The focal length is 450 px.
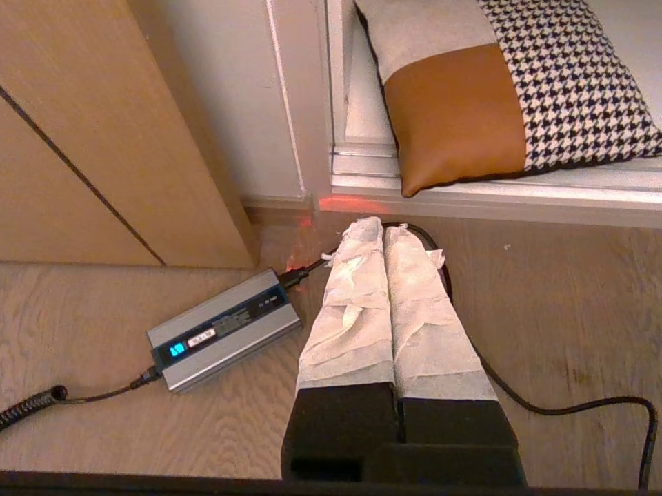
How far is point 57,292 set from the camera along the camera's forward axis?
797mm

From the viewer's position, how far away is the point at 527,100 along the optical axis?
69.0 centimetres

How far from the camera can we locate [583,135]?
0.690 meters

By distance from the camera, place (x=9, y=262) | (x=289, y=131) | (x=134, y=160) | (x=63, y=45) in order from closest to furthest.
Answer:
(x=63, y=45)
(x=134, y=160)
(x=289, y=131)
(x=9, y=262)

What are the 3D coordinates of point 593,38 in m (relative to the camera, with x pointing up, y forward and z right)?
(0.359, 0.758, 0.448)

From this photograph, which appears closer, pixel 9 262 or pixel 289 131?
pixel 289 131

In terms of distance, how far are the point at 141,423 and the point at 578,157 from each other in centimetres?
80.4

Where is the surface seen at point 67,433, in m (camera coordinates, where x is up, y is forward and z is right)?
(-0.290, 0.695, -0.411)

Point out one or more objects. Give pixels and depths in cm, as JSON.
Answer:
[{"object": "cushion", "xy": [556, 76], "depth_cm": 70.3}]

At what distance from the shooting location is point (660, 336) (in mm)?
725

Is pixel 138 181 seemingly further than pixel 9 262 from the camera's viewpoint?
No

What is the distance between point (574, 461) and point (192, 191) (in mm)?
663

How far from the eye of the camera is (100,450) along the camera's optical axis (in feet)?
2.237

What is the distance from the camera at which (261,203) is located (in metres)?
0.799

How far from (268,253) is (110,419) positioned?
368 millimetres

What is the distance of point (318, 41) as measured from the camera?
0.510 metres

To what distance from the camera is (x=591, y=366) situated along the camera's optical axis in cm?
70.8

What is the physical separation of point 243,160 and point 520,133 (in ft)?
1.404
